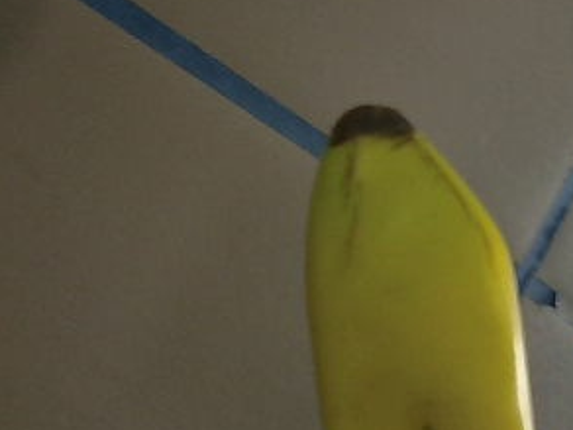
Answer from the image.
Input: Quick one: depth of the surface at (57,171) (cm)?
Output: 33.1 centimetres
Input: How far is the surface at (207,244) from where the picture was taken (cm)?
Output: 35.8 centimetres
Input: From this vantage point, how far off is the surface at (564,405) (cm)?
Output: 44.4 centimetres
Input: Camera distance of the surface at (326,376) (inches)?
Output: 6.1 inches
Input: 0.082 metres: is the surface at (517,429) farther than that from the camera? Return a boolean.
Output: true
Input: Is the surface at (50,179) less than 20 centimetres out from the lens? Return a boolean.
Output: false
